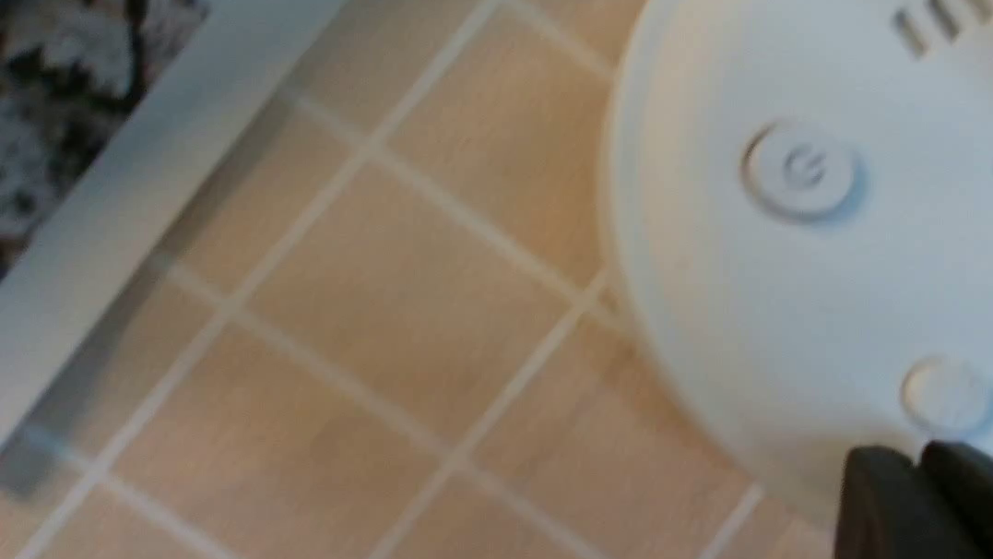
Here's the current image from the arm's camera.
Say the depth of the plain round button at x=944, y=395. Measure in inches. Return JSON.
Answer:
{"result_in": 5}
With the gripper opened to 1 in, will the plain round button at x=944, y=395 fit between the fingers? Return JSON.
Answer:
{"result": true}
